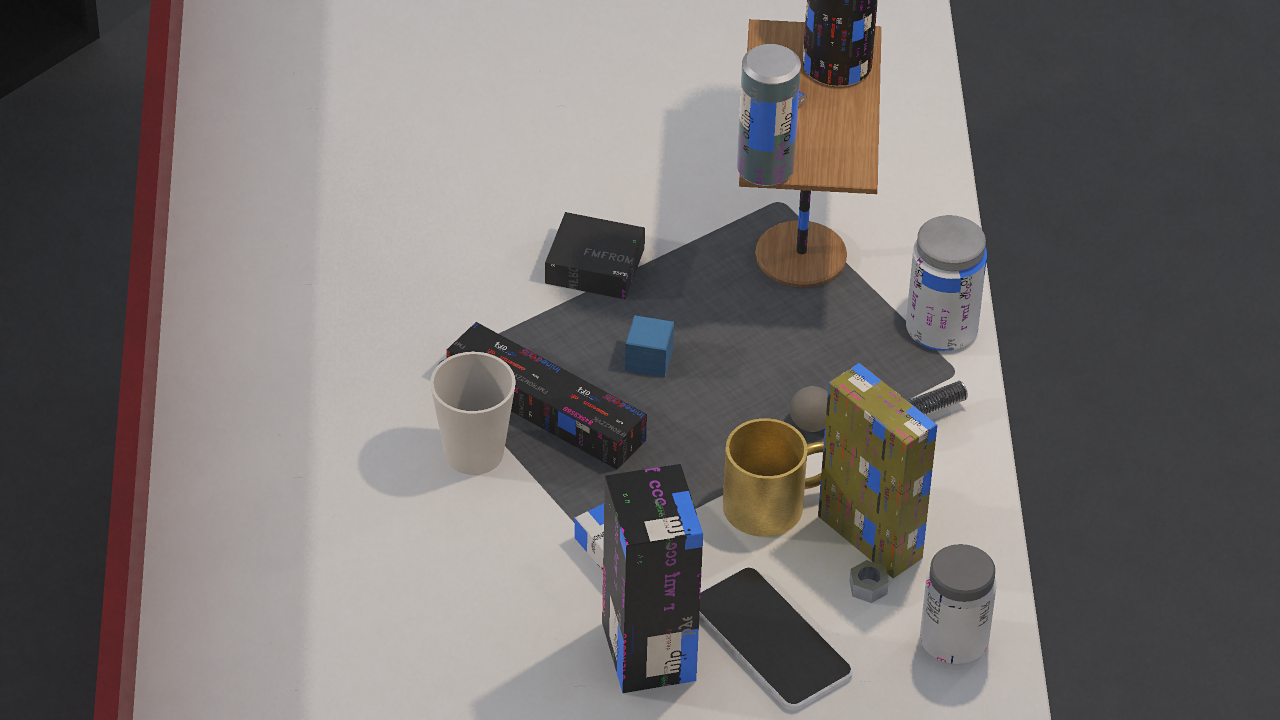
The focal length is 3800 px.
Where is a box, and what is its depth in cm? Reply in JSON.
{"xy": [595, 255], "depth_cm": 367.1}
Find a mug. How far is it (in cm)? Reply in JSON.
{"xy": [766, 476], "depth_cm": 341.0}
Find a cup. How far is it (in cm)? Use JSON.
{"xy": [473, 409], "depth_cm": 352.8}
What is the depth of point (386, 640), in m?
3.373
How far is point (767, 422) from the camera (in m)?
3.459
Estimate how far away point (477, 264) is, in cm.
370.3
